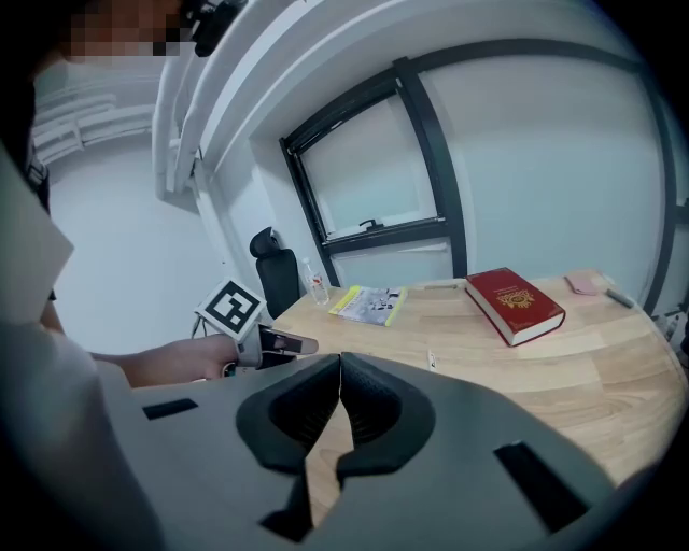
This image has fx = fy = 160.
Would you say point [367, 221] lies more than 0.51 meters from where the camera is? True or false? True
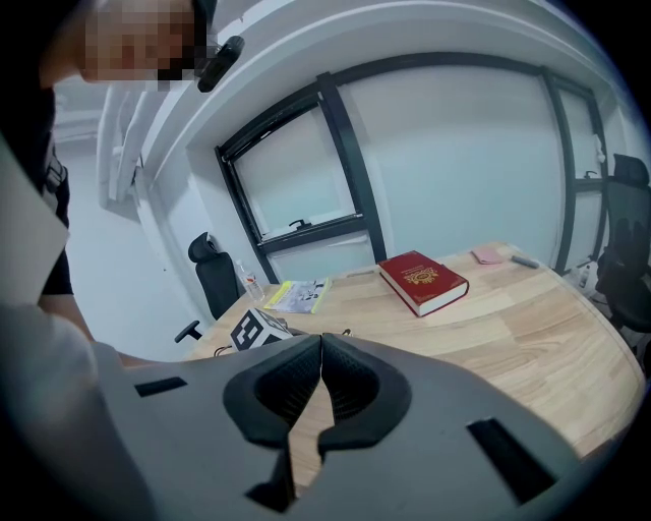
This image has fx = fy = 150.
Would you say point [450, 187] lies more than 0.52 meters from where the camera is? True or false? True
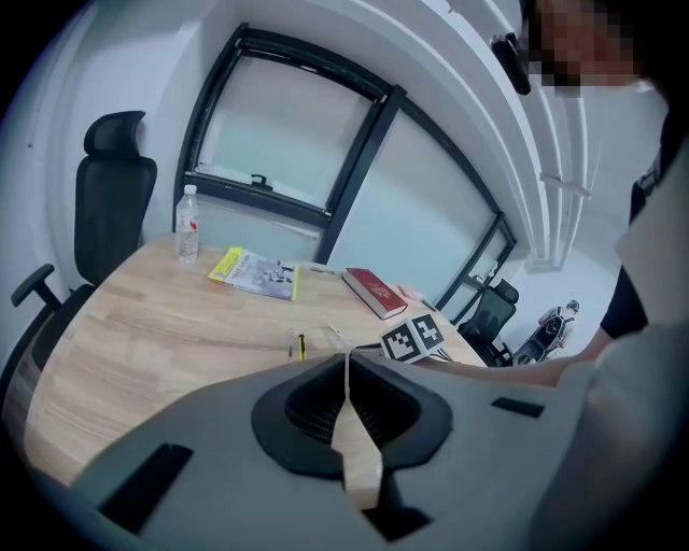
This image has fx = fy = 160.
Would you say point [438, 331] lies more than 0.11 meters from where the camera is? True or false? True
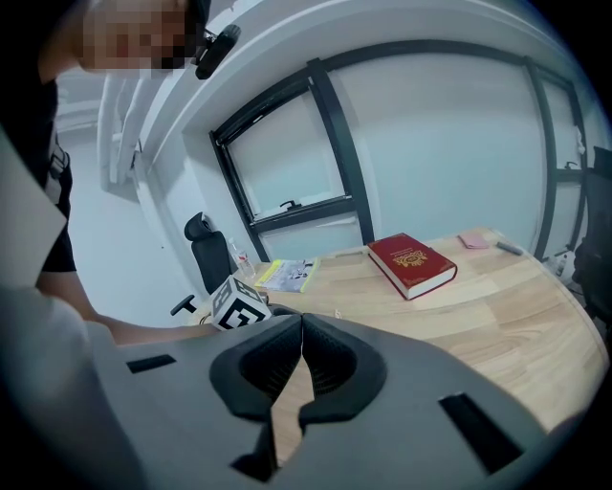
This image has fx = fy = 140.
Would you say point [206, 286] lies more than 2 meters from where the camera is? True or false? False
